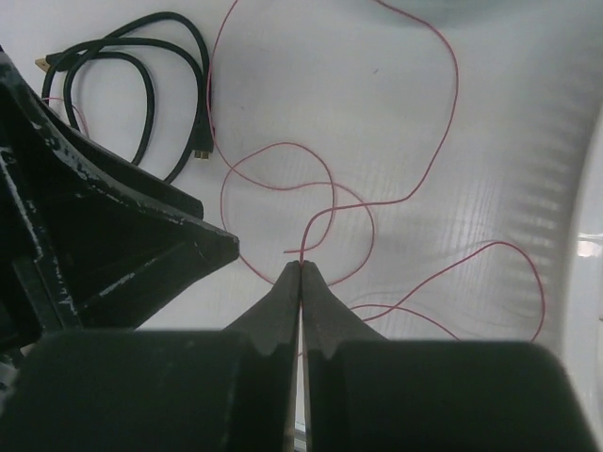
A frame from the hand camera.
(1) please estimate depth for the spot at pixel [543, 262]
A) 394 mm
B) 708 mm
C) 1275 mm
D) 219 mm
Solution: D) 219 mm
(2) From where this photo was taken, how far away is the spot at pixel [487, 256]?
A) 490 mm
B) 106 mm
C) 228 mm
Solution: C) 228 mm
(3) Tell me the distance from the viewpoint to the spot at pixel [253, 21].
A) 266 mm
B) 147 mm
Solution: A) 266 mm
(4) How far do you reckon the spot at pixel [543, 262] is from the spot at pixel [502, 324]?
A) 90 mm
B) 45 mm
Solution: B) 45 mm
